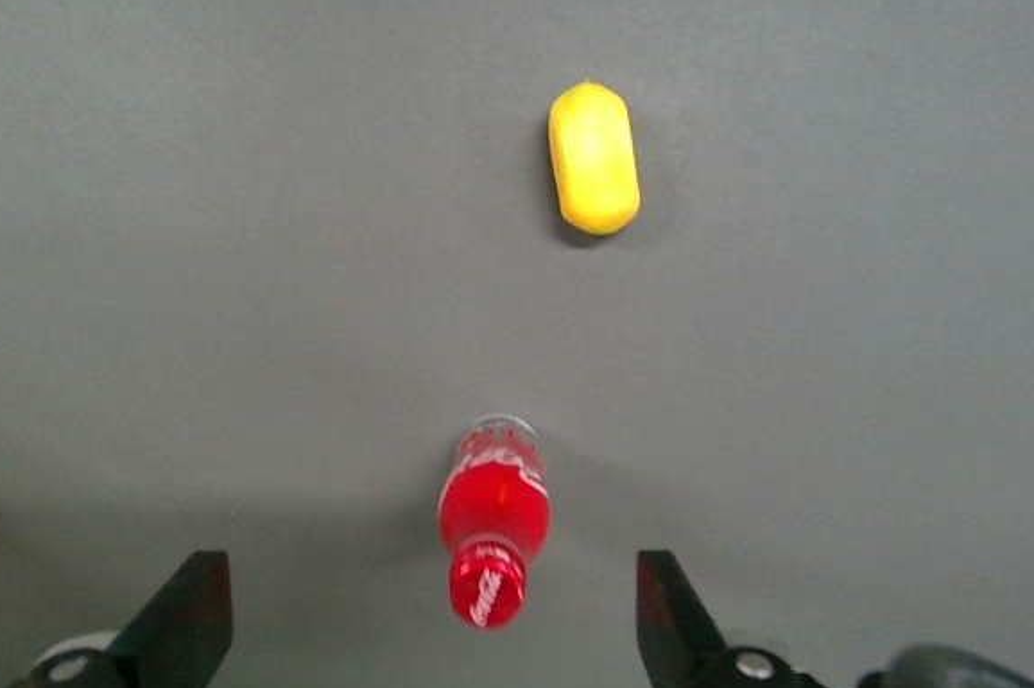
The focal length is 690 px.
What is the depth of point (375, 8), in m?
0.411
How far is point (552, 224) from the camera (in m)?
0.416
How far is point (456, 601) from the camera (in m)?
0.243
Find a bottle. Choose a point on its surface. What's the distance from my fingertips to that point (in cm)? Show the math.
Where the fingertips would meet: at (426, 563), depth ≈ 15.5 cm
Bottle: at (493, 497), depth ≈ 29.5 cm
Forward = object depth - fingertip depth = 29.5 - 15.5 = 14.0 cm
Right of the fingertips ≈ 2.0 cm
Down from the fingertips ≈ 1.9 cm
Straight-line distance = sqrt(forward^2 + right^2 + down^2) = sqrt(14.0^2 + 2.0^2 + 1.9^2) = 14.3 cm
